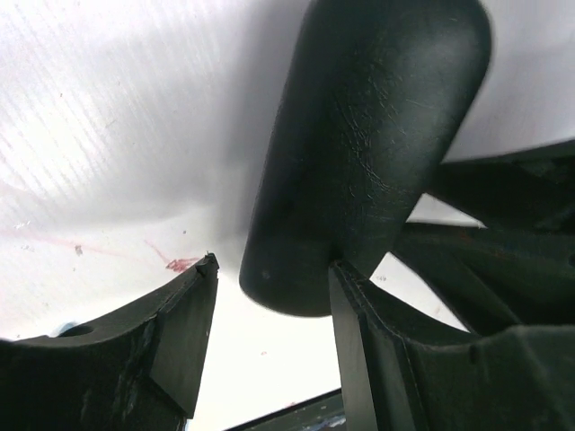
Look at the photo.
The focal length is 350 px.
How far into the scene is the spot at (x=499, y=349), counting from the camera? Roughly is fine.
0.04 m
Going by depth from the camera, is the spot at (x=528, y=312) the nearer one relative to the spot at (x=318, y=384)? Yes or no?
Yes
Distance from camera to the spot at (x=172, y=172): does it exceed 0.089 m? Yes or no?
Yes
